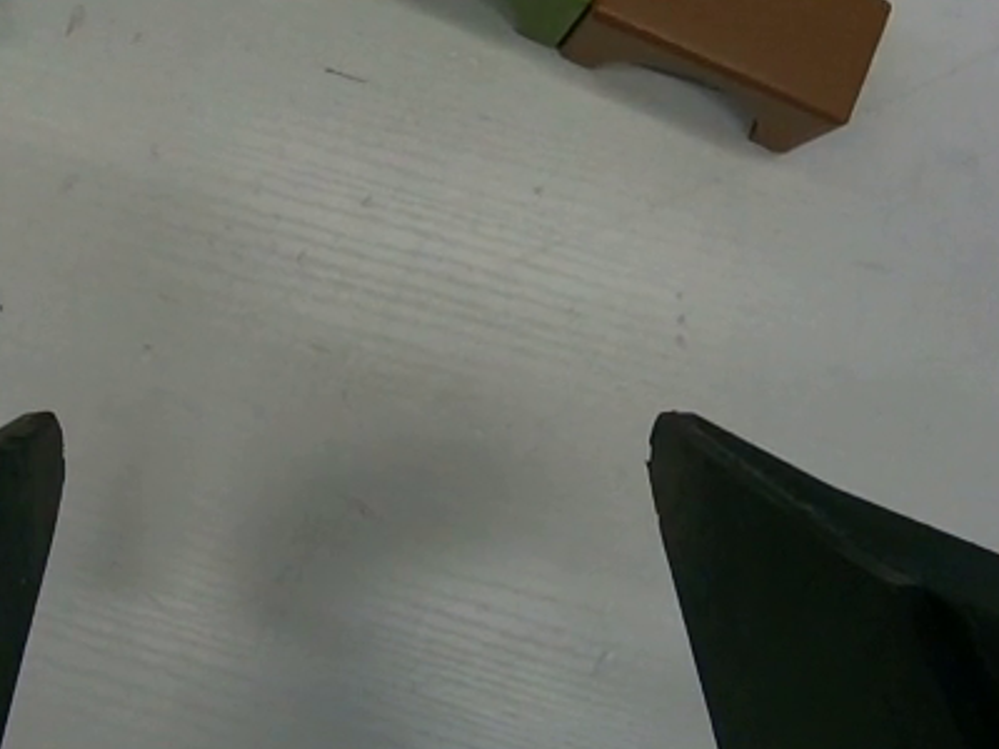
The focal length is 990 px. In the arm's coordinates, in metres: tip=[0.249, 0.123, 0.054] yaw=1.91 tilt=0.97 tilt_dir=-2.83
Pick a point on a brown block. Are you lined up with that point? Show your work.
Brown block: at (705, 6)
Where the gripper would land if it went straight down: (352, 407)
Gap right in the image ≈ 0.071 m
Gap up in the image ≈ 0.082 m
Image right, in the arm's axes = (cos(yaw), sin(yaw)) = (cos(1.91), sin(1.91)) = (-0.333, 0.943)
Image up, in the arm's axes = (-sin(yaw), cos(yaw)) = (-0.943, -0.333)
Move = gap right × image right + gap up × image up = 0.071 × (-0.333, 0.943) + 0.082 × (-0.943, -0.333) = (-0.101, 0.040) m
Goal = tip + move = (0.249, 0.123) + (-0.101, 0.040) = (0.148, 0.163) m
Distance to move = √((-0.101)² + 0.040²) = 0.109 m
Lined up (within 0.02 m)? 0.109 ≥ 0.02, so no
